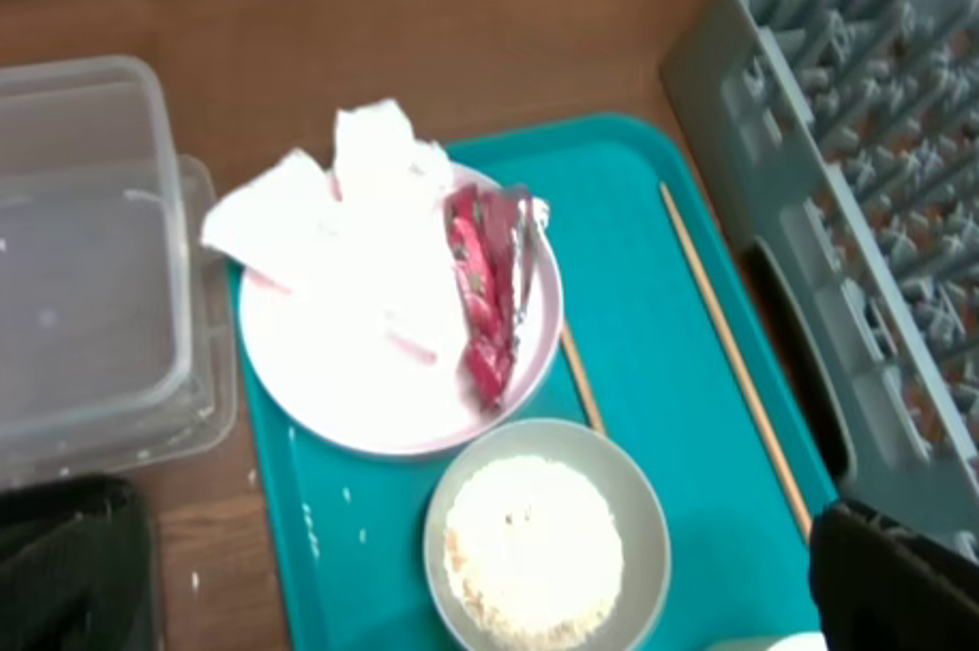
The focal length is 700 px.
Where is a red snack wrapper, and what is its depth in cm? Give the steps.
Position in the image: (491, 223)
Opposite edges: (492, 191), (492, 407)
Size in pixels = 407 - 191 = 216 px
Physical size: about 12.8 cm
Depth = focal length * physical size / size in pixels = 700 * 12.8 / 216 = 41.5 cm
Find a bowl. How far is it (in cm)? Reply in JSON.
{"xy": [553, 440], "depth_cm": 37.1}
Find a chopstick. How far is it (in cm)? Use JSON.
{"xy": [682, 232], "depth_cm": 45.9}
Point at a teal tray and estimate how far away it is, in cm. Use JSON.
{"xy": [596, 161], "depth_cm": 47.9}
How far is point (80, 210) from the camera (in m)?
0.425
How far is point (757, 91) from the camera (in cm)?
42.1
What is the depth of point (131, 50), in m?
0.477
